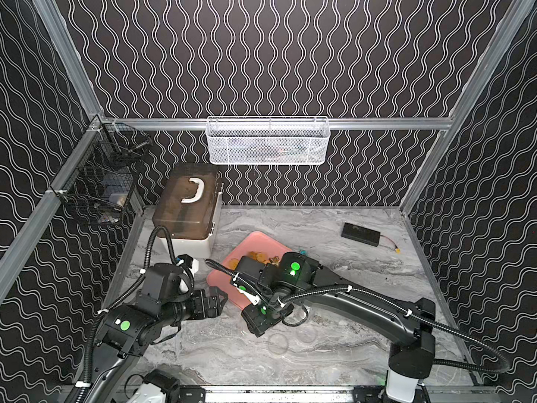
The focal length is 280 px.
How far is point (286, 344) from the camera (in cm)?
85.9
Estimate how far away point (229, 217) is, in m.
1.195
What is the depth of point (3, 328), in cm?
59.4
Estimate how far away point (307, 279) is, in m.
0.463
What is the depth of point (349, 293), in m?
0.452
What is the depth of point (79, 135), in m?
0.863
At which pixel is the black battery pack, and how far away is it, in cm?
(353, 232), 112.0 cm
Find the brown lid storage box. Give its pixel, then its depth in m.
(189, 202), 0.963 m
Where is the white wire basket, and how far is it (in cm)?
(254, 137), 60.8 cm
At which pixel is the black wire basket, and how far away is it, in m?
(97, 181), 0.956 m
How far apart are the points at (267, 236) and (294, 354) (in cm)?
45.7
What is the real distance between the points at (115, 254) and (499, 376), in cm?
130.2
